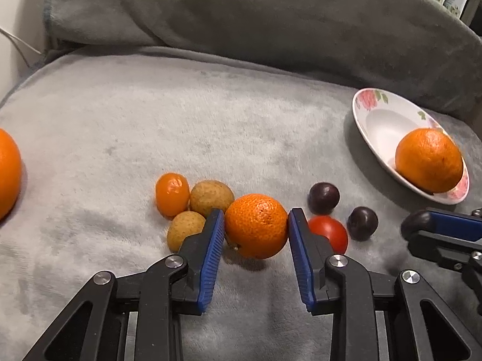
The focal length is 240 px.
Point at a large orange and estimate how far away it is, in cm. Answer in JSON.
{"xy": [255, 218], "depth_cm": 11.9}
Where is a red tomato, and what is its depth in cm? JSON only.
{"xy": [323, 226], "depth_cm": 14.2}
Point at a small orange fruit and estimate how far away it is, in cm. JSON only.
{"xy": [429, 159], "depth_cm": 17.1}
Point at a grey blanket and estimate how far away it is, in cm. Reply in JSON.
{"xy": [101, 122], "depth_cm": 18.8}
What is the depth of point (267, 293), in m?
0.126
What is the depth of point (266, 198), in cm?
13.0
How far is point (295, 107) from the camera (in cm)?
26.5
